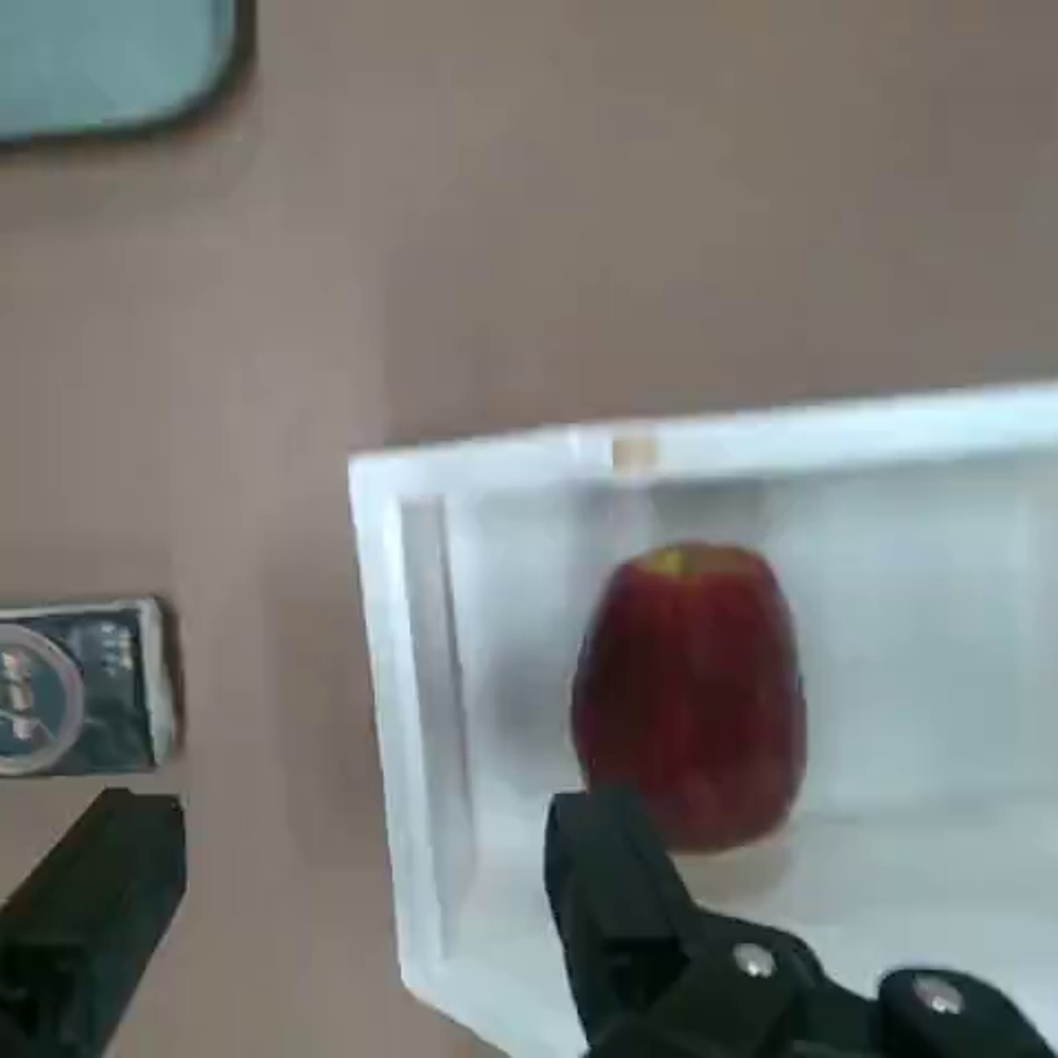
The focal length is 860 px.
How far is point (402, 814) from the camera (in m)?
0.237
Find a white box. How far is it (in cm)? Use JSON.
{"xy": [940, 534], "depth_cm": 28.5}
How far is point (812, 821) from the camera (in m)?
0.289
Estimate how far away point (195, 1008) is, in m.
0.302
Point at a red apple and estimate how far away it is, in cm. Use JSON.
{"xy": [686, 695], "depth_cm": 22.0}
